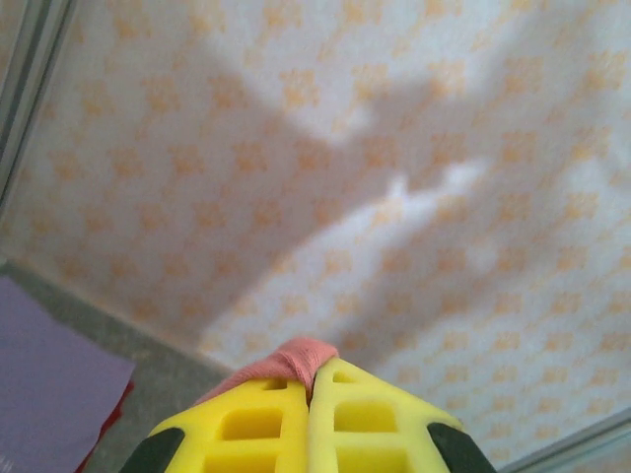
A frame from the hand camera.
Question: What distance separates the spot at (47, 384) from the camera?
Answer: 515 millimeters.

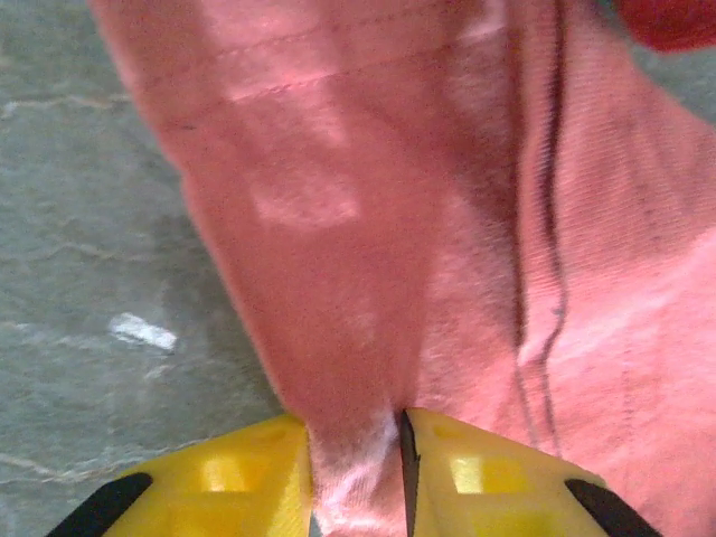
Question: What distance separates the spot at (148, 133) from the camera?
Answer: 69 millimeters.

